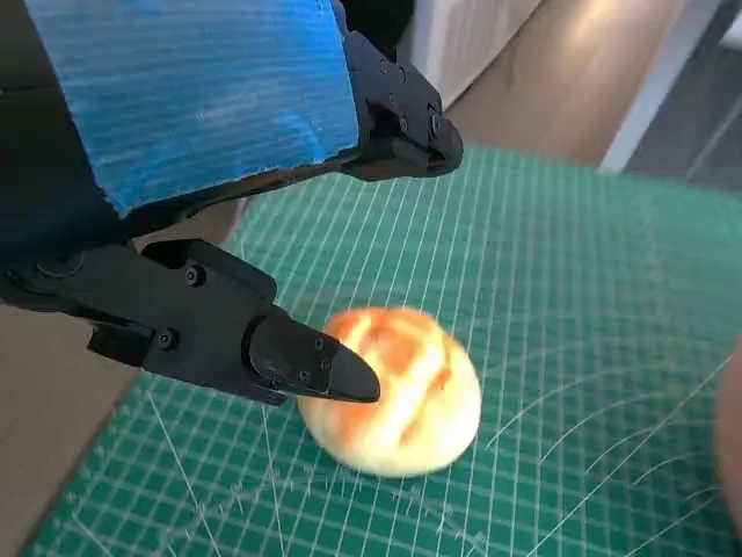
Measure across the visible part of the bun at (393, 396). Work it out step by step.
Real span ≈ 7.0 cm
Endpoints: (364, 472), (425, 313)
Span in pixels = sqrt((425 - 364)^2 + (472 - 313)^2) = 170 px
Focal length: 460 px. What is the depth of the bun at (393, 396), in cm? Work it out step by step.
Depth = focal length * real span / span in pixels = 460 * 7.0 / 170 = 18.9 cm
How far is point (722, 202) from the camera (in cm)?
31.7
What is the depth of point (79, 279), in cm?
6.8
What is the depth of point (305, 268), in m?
0.264
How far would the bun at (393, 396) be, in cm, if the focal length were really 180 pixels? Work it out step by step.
Depth = focal length * real span / span in pixels = 180 * 7.0 / 170 = 7.4 cm
